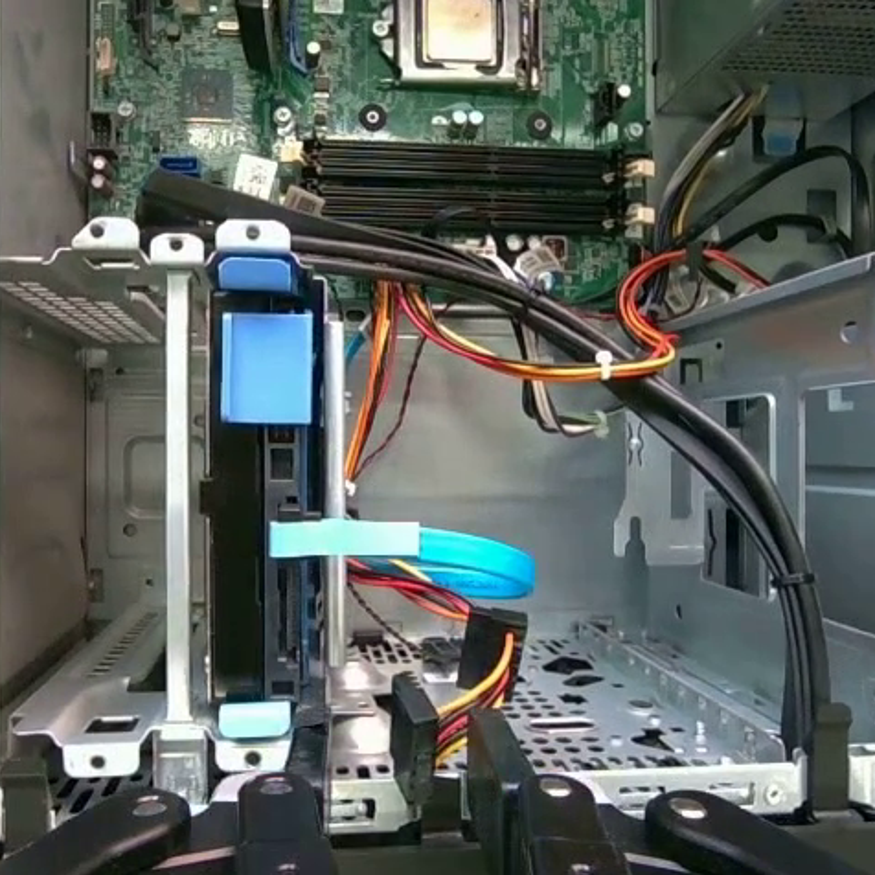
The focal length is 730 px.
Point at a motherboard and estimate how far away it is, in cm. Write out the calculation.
Location: (482, 120)
Edges: (87, 151), (640, 151)
Size in pixels = 640 - 87 = 553 px
True size ≈ 24.0 cm
Depth = focal length · true size / size in pixels = 730 · 24.0 / 553 = 31.7 cm
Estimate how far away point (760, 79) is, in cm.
30.6
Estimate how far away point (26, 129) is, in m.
0.23
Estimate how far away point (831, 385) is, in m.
0.21
